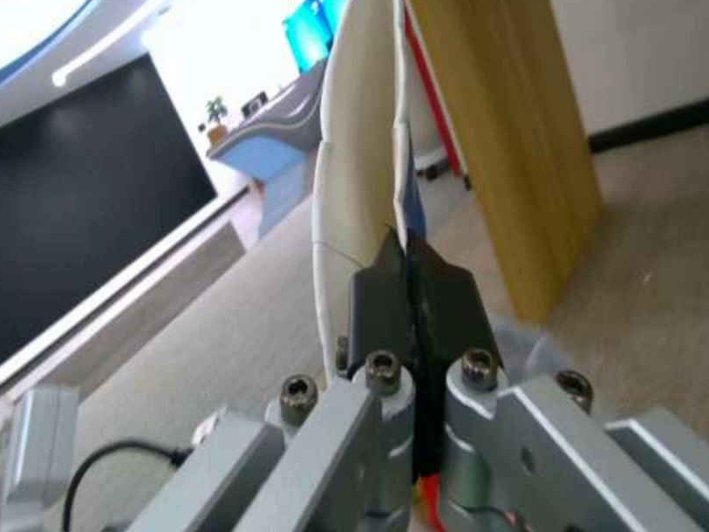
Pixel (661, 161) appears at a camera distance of 923 mm.
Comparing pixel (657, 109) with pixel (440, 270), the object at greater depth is pixel (657, 109).
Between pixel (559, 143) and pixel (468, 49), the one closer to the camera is pixel (468, 49).
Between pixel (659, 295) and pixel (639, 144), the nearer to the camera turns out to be pixel (659, 295).
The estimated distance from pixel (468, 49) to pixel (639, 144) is 617 mm.
